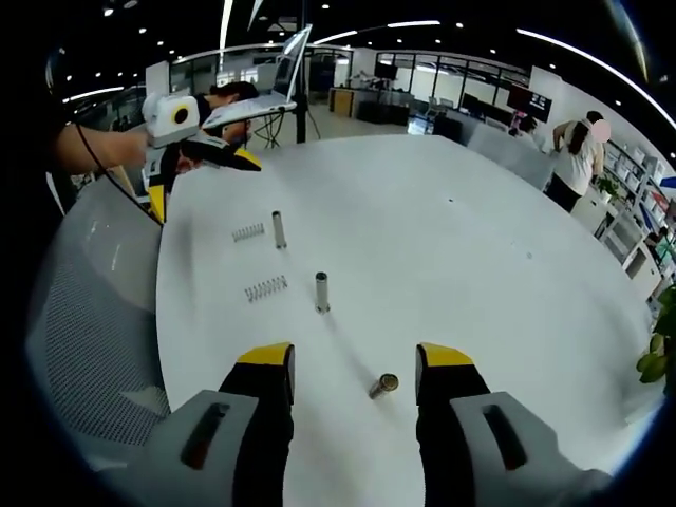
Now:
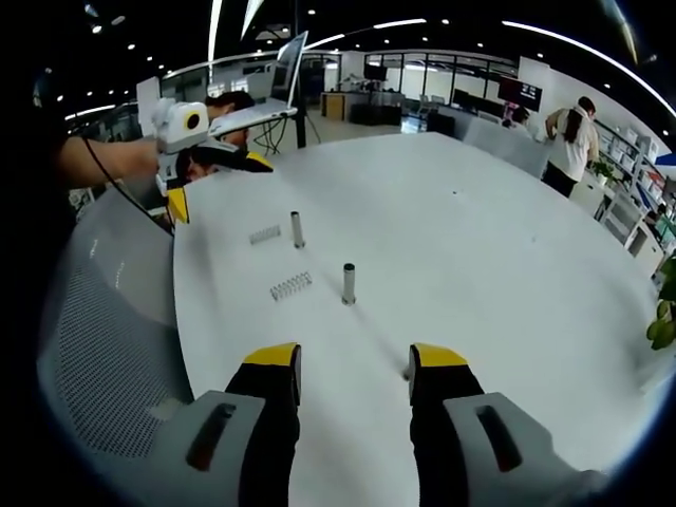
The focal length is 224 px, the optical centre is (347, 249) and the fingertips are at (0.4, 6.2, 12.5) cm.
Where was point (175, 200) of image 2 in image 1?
[155, 198]
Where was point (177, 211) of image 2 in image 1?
[156, 210]
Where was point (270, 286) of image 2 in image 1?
[246, 287]
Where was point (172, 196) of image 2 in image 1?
[152, 194]
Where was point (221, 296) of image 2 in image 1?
[198, 294]
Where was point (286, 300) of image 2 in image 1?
[260, 303]
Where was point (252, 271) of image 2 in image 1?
[232, 270]
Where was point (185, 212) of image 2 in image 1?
[162, 212]
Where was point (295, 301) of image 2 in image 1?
[269, 305]
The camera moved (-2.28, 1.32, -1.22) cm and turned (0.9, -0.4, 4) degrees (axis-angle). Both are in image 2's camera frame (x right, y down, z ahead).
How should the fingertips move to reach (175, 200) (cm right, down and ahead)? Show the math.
In image 1: (155, 198)
Lens distortion: too large to triangulate
Depth ≈ 18.8 cm
Right of the camera ≈ -18.8 cm
Down from the camera ≈ -5.5 cm
Offset = (right, down, depth) - fingertips = (-18.8, -5.5, 18.8) - (0.4, 6.2, 12.5) = (-19.2, -11.7, 6.3) cm
If I closed now, would that point be between the fingertips? no
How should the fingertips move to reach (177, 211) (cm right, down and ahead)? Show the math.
In image 1: (156, 210)
Lens distortion: too large to triangulate
Depth ≈ 18.6 cm
Right of the camera ≈ -18.1 cm
Down from the camera ≈ -4.1 cm
Offset = (right, down, depth) - fingertips = (-18.1, -4.1, 18.6) - (0.4, 6.2, 12.5) = (-18.5, -10.3, 6.1) cm
If I closed now, would that point be between the fingertips? no
